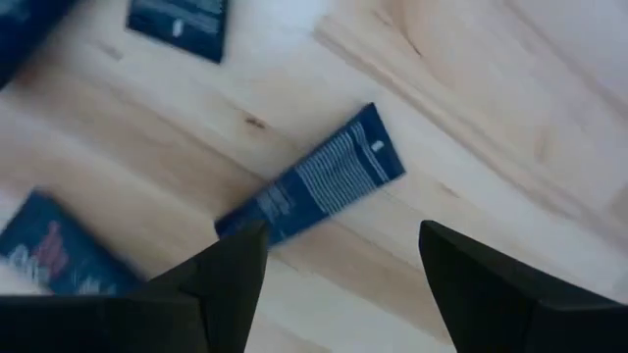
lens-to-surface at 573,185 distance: 198 mm
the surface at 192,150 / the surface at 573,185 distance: 231 mm
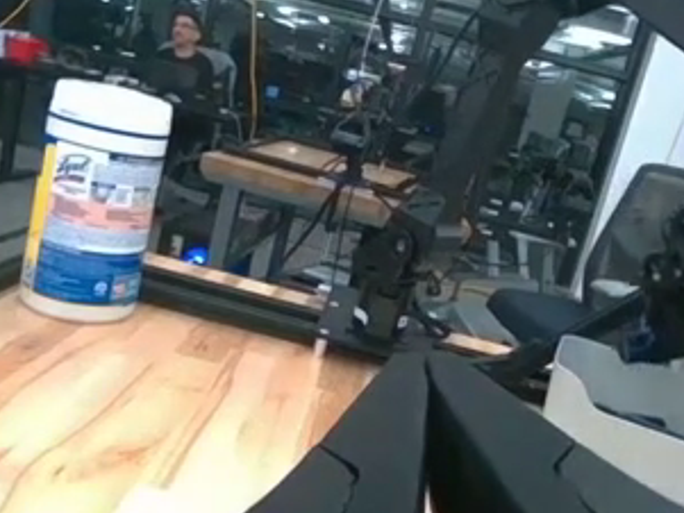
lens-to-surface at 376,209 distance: 2078 mm
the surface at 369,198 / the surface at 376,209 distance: 37 mm
